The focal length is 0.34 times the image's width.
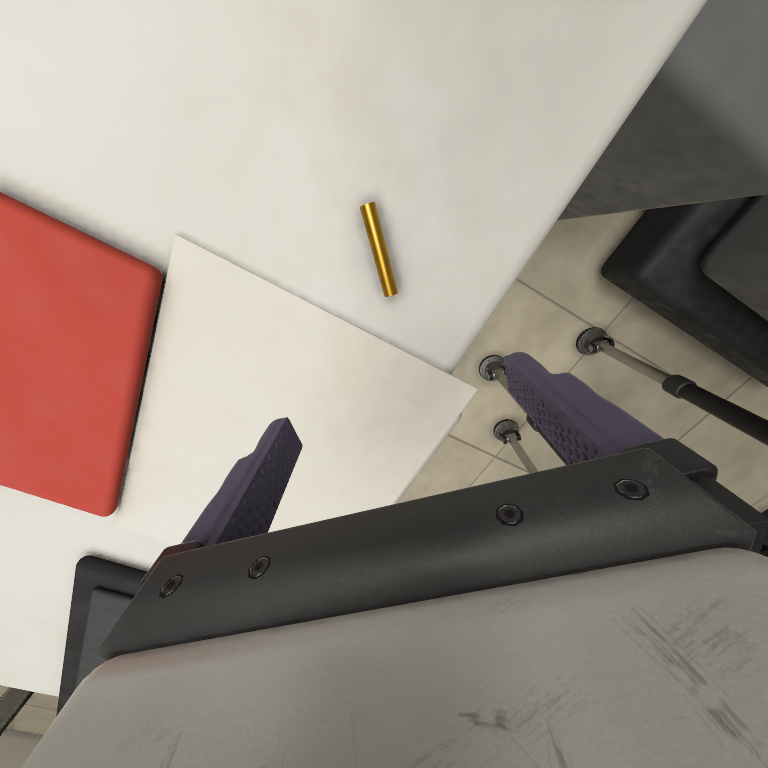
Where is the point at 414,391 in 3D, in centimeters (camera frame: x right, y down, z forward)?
(2.9, 0.7, 28.1)

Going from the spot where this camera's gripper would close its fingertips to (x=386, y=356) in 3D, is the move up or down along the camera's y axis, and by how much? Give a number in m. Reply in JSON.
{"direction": "up", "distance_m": 0.035}

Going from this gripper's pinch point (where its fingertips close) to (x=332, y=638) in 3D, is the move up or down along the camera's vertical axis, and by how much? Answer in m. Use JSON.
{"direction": "down", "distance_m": 0.028}

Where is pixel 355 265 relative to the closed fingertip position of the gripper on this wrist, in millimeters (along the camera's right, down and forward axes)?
(-29, -104, 85)

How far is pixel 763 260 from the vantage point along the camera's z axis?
23.76 inches

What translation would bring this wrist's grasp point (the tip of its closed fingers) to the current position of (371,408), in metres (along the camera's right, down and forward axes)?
(-0.018, 0.014, 0.137)

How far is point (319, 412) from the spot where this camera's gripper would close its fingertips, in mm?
157

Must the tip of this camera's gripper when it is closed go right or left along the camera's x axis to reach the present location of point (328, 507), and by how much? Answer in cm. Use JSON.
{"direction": "left", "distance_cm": 7.1}

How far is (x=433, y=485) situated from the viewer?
1313 millimetres

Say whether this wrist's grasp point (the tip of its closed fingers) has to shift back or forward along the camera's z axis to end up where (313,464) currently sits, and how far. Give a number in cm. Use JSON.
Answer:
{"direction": "forward", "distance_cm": 16.7}

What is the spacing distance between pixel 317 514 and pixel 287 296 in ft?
0.82

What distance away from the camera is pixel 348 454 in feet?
1.03

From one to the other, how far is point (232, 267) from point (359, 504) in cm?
27.1

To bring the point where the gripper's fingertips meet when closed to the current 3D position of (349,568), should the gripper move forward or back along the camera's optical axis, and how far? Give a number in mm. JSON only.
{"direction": "back", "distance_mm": 98}

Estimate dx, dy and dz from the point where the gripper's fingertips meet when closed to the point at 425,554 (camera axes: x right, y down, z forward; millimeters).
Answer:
(1, 20, -100)

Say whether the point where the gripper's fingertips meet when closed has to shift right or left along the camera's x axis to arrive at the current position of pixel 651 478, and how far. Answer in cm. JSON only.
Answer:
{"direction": "right", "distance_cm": 4.1}

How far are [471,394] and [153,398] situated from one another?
30.4cm

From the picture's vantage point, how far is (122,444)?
0.968 feet

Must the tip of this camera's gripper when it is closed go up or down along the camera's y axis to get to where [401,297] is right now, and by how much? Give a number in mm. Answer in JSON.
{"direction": "up", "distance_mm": 82}

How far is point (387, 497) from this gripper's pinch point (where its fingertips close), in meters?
0.22
